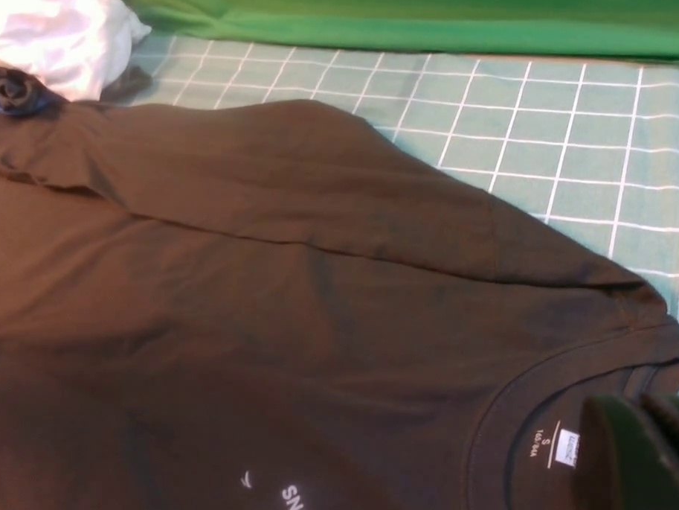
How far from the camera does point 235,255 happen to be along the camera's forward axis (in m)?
0.555

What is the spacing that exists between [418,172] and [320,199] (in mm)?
84

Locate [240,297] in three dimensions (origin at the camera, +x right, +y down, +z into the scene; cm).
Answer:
(-7.6, 3.3, 52.6)

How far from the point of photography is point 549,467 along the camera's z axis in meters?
0.391

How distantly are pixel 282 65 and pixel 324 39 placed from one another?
52 mm

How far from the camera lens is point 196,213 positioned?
59.3cm

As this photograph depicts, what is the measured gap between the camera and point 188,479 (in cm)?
44.6

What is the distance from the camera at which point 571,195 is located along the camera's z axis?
519mm

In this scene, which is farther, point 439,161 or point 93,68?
point 93,68

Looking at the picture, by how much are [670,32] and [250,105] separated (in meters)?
0.390

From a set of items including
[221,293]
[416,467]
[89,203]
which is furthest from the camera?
[89,203]

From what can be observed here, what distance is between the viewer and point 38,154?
712 millimetres

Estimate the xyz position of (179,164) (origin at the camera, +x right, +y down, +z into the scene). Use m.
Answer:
(-0.146, -0.083, 0.634)

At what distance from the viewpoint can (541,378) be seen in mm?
427

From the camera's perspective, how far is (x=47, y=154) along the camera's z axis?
2.318 ft

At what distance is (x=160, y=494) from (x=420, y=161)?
31.9 centimetres

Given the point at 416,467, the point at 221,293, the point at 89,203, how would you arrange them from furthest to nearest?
the point at 89,203
the point at 221,293
the point at 416,467

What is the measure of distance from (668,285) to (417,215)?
18.9 centimetres

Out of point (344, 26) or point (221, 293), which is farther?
point (344, 26)

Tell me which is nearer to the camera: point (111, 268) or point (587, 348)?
point (587, 348)

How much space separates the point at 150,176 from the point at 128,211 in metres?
0.040

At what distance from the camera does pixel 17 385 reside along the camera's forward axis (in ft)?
1.735

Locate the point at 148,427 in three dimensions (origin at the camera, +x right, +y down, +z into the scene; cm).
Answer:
(-13.2, 12.0, 47.8)
